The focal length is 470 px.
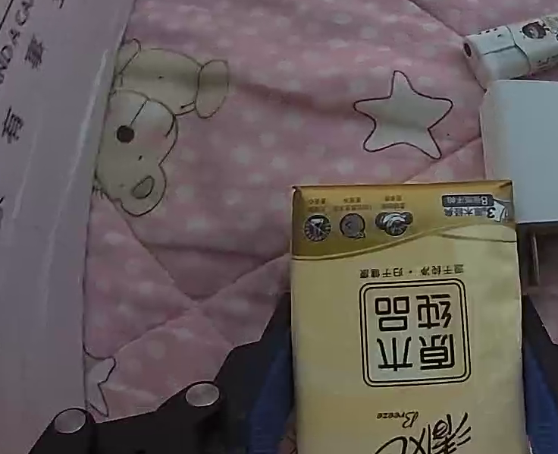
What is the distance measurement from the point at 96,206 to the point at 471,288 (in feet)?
0.379

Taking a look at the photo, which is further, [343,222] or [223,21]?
[223,21]

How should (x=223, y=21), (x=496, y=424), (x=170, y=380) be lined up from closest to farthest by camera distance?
(x=496, y=424) → (x=170, y=380) → (x=223, y=21)

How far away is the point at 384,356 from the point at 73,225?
99 millimetres

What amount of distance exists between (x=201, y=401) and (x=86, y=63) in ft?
0.356

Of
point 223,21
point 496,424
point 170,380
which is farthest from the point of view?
point 223,21

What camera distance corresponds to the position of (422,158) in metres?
0.130

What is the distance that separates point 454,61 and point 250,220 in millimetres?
82

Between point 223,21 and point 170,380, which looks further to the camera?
point 223,21

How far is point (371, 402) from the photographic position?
9.3 centimetres

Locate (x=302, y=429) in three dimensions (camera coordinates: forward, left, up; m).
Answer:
(0.097, -0.003, -0.045)

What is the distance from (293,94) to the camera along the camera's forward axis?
0.141m

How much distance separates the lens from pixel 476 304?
9.2 cm

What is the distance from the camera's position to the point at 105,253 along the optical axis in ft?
0.464

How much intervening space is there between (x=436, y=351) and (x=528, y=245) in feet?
0.166

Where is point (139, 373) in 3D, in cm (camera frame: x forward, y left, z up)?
(13.1, 4.3, -4.3)

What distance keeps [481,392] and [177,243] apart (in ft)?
0.303

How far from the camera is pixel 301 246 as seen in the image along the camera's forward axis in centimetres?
10.5

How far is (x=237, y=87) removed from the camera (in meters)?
0.145

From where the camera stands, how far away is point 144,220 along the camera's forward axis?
0.463 feet

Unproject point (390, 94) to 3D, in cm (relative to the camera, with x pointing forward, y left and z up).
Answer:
(13.6, -3.3, 4.1)

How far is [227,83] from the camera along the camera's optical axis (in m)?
0.146
